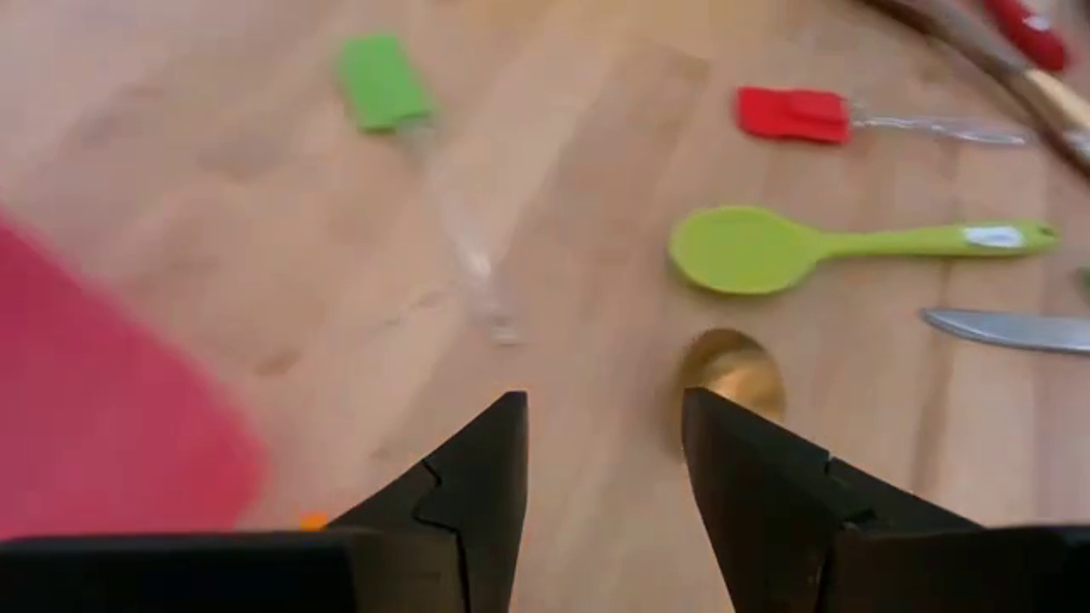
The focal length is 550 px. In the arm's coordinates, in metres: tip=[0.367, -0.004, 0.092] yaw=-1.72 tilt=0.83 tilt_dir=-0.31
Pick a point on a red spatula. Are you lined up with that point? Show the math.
Red spatula: at (130, 450)
Where the gripper would land if it went straight down: (529, 490)
Error right in the picture: about -0.137 m
Error up in the picture: about 0.010 m
Picture right, in the arm's axes = (cos(yaw), sin(yaw)) = (cos(-1.72), sin(-1.72)) = (-0.149, -0.989)
Picture up, in the arm's axes = (-sin(yaw), cos(yaw)) = (0.989, -0.149)
Move = error right * picture right + error up * picture up = -0.137 * (-0.149, -0.989) + 0.010 * (0.989, -0.149) = (0.030, 0.134) m
New position = tip + move = (0.367, -0.004) + (0.030, 0.134) = (0.397, 0.130) m
Distance to move = sqrt(0.030^2 + 0.134^2) = 0.137 m
Lined up (within 0.02 m)? 0.137 >= 0.02, so no
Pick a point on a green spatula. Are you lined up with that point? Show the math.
Green spatula: at (743, 252)
Where the gripper would land if it went straight down: (529, 490)
Error right in the picture: about 0.089 m
Error up in the picture: about 0.099 m
Picture right, in the arm's axes = (cos(yaw), sin(yaw)) = (cos(-1.72), sin(-1.72)) = (-0.149, -0.989)
Picture up, in the arm's axes = (-sin(yaw), cos(yaw)) = (0.989, -0.149)
Move = error right * picture right + error up * picture up = 0.089 * (-0.149, -0.989) + 0.099 * (0.989, -0.149) = (0.085, -0.103) m
New position = tip + move = (0.367, -0.004) + (0.085, -0.103) = (0.452, -0.107) m
Distance to move = sqrt(0.085^2 + (-0.103)^2) = 0.134 m
Lined up (within 0.02 m)? 0.134 >= 0.02, so no
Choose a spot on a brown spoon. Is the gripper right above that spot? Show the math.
Brown spoon: at (1039, 82)
Where the gripper would land if it went straight down: (529, 490)
Error right in the picture: about 0.292 m
Error up in the picture: about 0.232 m
Picture right, in the arm's axes = (cos(yaw), sin(yaw)) = (cos(-1.72), sin(-1.72)) = (-0.149, -0.989)
Picture up, in the arm's axes = (-sin(yaw), cos(yaw)) = (0.989, -0.149)
Move = error right * picture right + error up * picture up = 0.292 * (-0.149, -0.989) + 0.232 * (0.989, -0.149) = (0.186, -0.323) m
New position = tip + move = (0.367, -0.004) + (0.186, -0.323) = (0.553, -0.327) m
Distance to move = sqrt(0.186^2 + (-0.323)^2) = 0.373 m
Lined up (within 0.02 m)? 0.373 >= 0.02, so no
